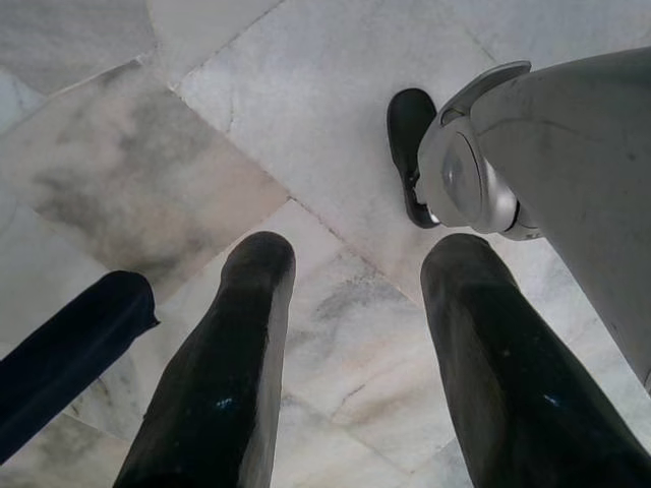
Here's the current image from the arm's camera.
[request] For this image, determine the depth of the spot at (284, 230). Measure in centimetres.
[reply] 59.8 cm
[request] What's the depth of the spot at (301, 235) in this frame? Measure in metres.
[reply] 0.601 m
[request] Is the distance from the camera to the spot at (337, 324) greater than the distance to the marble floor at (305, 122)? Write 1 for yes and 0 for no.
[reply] 1
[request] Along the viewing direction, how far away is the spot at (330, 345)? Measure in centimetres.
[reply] 66.3 cm
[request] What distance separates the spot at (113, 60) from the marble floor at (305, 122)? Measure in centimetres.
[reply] 26.8 cm
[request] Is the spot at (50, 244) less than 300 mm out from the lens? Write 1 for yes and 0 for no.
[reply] 0
